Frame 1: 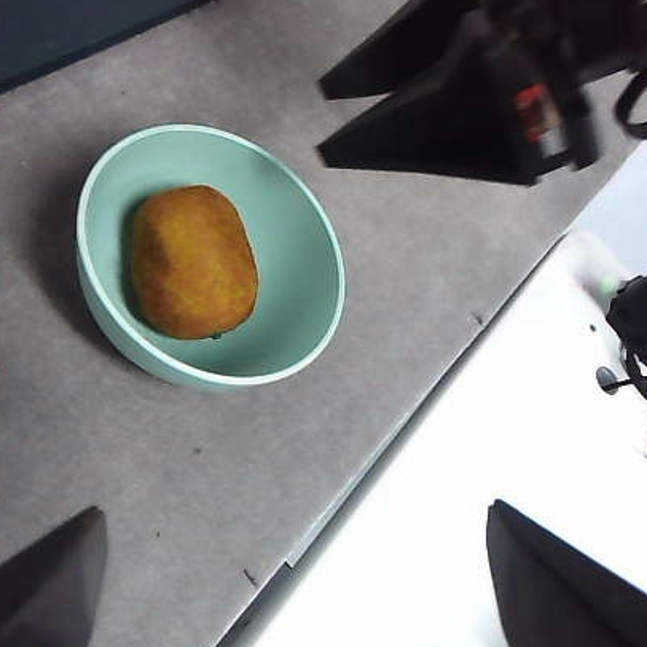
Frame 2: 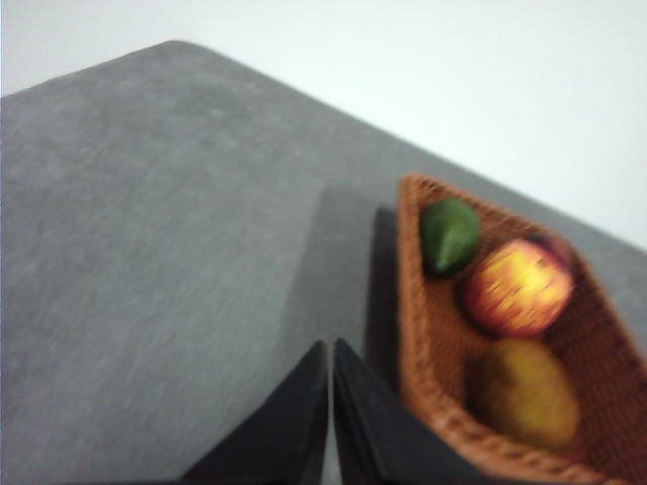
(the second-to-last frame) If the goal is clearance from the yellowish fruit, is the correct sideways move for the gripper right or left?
Right.

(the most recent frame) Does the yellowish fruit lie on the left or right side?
Right.

